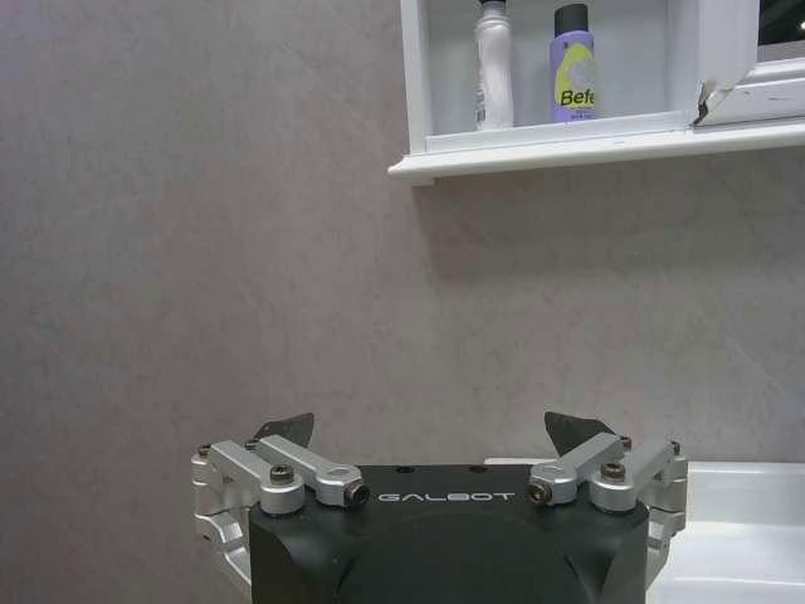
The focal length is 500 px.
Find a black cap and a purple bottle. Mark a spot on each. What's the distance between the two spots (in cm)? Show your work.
Black cap: at (569, 18), depth ~ 51.0 cm
Purple bottle: at (571, 47), depth ~ 51.0 cm
Gap across the image ~ 3.0 cm
Depth gap = 51.0 - 51.0 = 0.0 cm
Total distance = sqrt(gap across the image**2 + depth gap**2) = sqrt(3.0**2 + 0.0**2) = 3.0 cm
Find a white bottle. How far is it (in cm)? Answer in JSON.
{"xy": [493, 30], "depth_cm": 52.5}
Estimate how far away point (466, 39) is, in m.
0.594
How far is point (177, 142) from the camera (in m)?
0.696
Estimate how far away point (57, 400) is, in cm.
80.7
